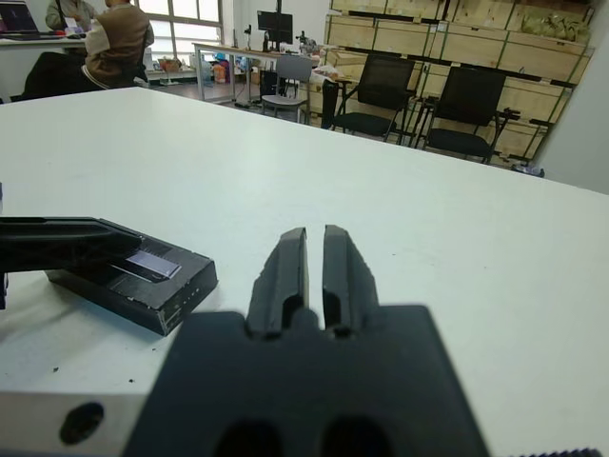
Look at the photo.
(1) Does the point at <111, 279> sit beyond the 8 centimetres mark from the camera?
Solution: Yep.
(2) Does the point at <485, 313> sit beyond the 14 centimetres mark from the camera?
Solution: Yep.
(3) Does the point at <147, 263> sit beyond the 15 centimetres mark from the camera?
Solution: Yep.
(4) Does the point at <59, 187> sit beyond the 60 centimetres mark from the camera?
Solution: Nope.
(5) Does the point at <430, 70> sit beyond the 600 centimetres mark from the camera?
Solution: Nope.
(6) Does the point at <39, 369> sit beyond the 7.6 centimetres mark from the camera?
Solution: Yep.
